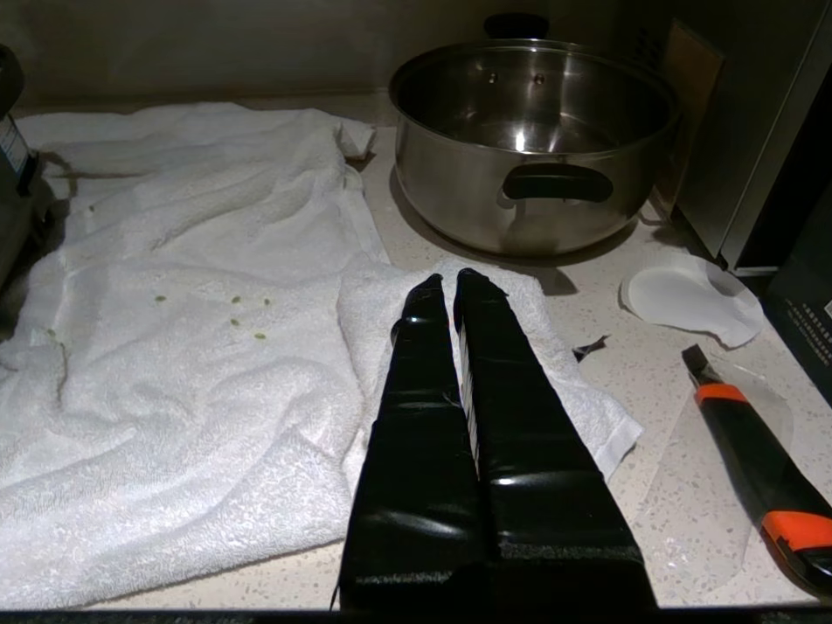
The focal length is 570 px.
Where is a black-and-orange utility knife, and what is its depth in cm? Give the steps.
Pixel: (806, 534)
Edges: (739, 498), (793, 462)
Size in pixels = sqrt((793 - 739)^2 + (498 - 462)^2) = 65 px
Real size ≈ 3.8 cm
Depth = focal length * real size / size in pixels = 570 * 3.8 / 65 = 33.3 cm
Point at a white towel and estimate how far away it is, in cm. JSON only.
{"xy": [145, 464], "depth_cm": 34.8}
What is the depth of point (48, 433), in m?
0.364
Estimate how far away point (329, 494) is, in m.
0.327
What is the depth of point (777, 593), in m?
0.306
